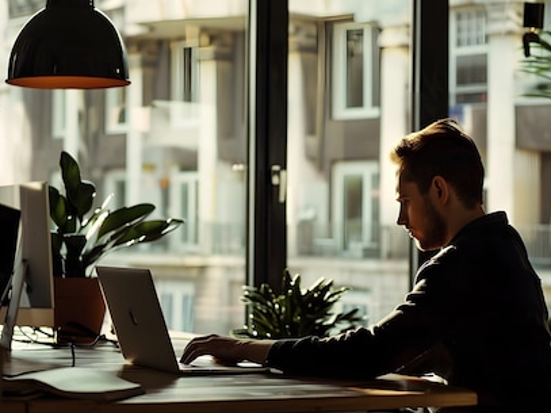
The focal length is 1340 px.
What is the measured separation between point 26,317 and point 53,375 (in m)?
0.82

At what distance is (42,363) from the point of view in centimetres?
310

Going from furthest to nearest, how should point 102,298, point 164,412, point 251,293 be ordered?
point 251,293 > point 102,298 > point 164,412

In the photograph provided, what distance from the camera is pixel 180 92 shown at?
5.15 m

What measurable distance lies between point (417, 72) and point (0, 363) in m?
4.06

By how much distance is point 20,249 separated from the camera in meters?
3.47

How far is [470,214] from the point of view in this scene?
9.92 ft

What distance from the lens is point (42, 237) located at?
332cm

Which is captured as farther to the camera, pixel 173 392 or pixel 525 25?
pixel 525 25

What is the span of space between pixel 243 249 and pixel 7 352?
6.65 ft

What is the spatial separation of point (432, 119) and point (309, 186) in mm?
651

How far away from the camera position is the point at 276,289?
5.24m

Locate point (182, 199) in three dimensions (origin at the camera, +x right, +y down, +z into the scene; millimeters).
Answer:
(-357, -26, 5135)

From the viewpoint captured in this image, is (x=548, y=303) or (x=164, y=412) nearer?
(x=164, y=412)

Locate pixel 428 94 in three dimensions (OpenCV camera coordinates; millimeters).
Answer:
(645, -474, 5626)

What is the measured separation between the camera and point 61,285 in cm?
387

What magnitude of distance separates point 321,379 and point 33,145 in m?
2.29

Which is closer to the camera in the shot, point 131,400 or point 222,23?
point 131,400

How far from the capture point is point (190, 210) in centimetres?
515

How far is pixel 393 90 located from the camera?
5.59 meters

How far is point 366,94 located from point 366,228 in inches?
21.7

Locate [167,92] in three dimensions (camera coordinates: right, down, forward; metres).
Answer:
(-0.41, -0.43, 5.13)

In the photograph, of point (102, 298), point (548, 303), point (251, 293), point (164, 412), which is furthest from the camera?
point (548, 303)
